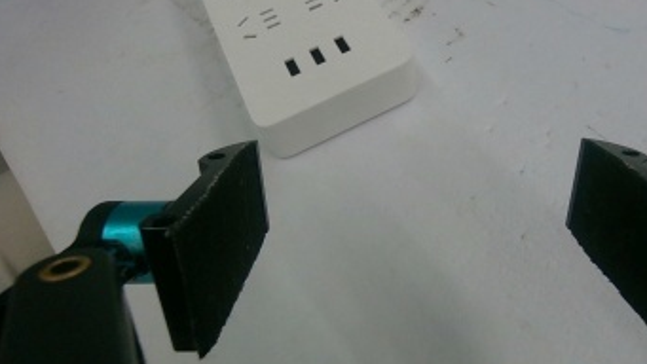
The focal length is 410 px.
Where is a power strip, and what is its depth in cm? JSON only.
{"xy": [315, 50], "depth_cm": 20.8}
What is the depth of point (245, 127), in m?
0.227
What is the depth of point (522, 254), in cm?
18.2
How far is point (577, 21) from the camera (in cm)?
23.8
